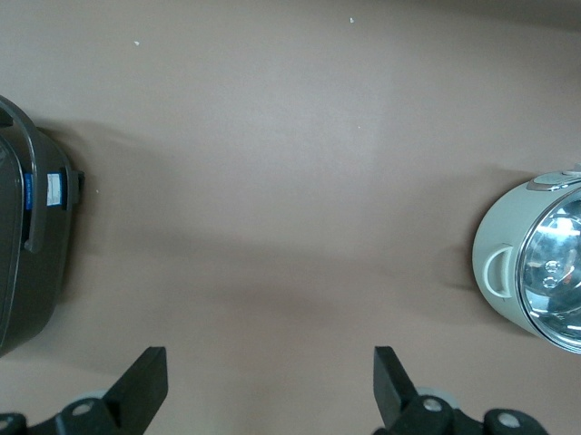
3D distance between pixel (271, 77) and pixel (339, 314)	40.6 centimetres
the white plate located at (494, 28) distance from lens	not in view
